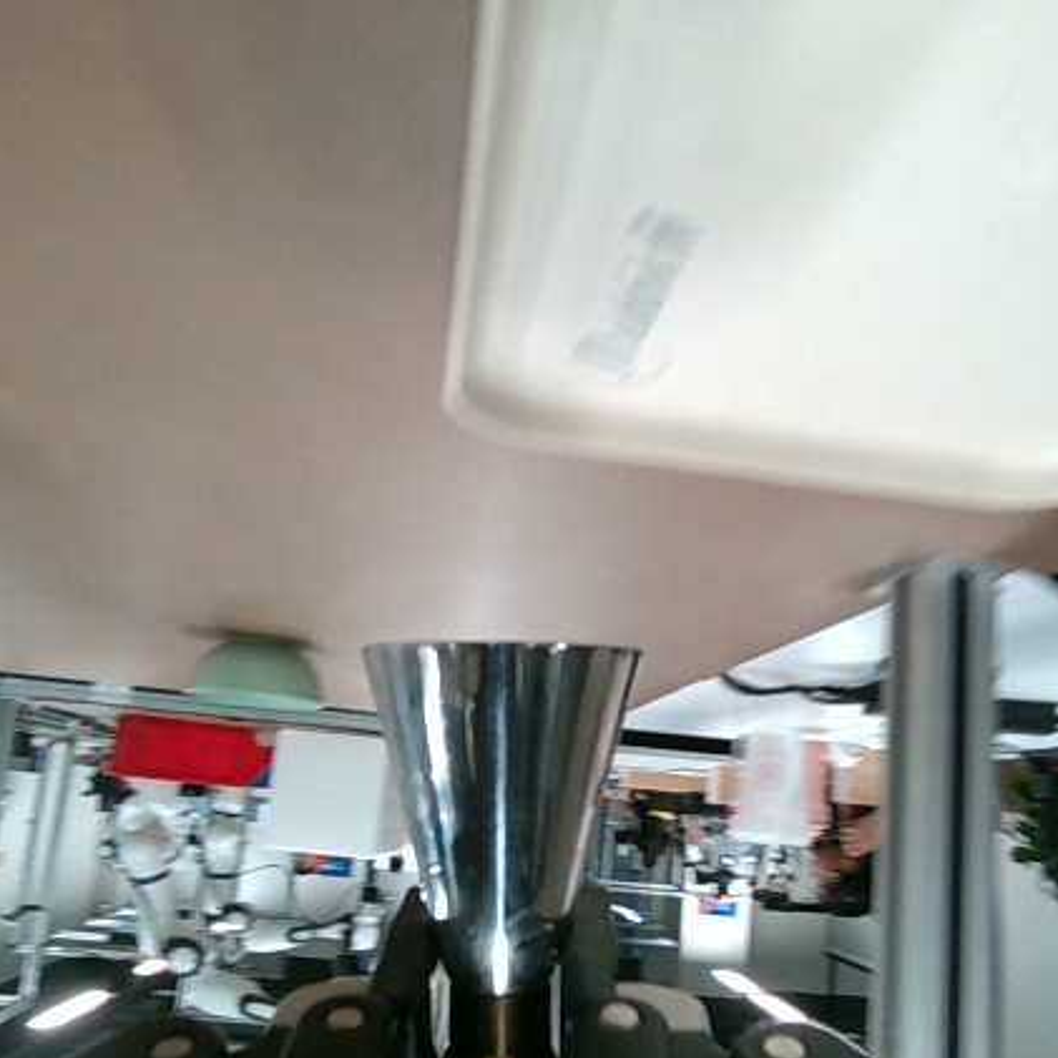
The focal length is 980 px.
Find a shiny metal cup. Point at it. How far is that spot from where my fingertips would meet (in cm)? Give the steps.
Where the fingertips would meet: pixel (504, 982), depth ≈ 16.4 cm
Shiny metal cup: pixel (498, 730), depth ≈ 13.0 cm
Forward = object depth − fingertip depth = 13.0 − 16.4 = -3.4 cm
Right of the fingertips ≈ 0.1 cm
Down from the fingertips ≈ -4.7 cm
Straight-line distance = √(forward² + right² + down²) = √((-3.4)² + 0.1² + (-4.7)²) = 5.8 cm
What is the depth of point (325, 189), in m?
0.222
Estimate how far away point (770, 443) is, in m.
0.335
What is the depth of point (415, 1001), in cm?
12.8
